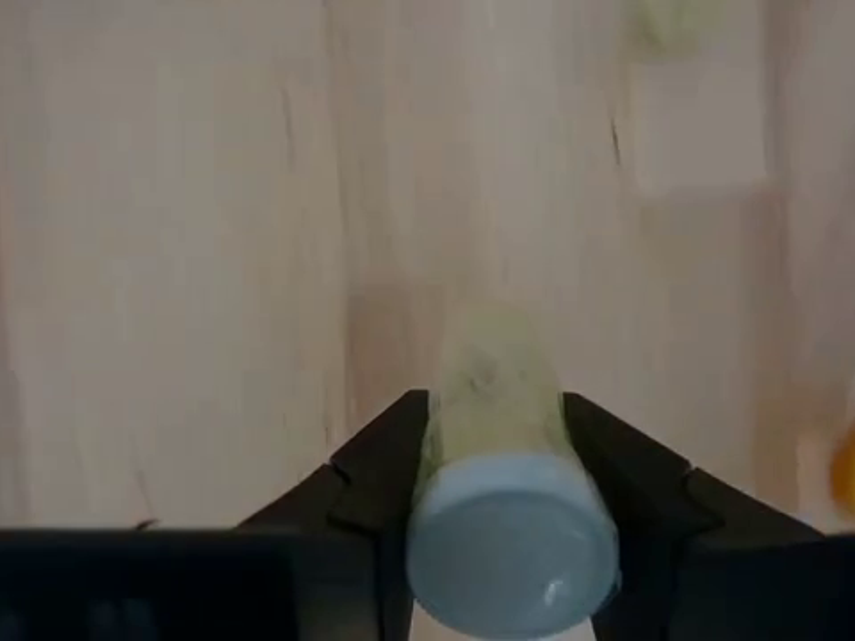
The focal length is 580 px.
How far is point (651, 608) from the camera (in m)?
0.067
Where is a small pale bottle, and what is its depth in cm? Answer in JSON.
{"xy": [496, 419], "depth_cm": 8.1}
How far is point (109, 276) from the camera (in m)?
0.183
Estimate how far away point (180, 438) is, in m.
0.186
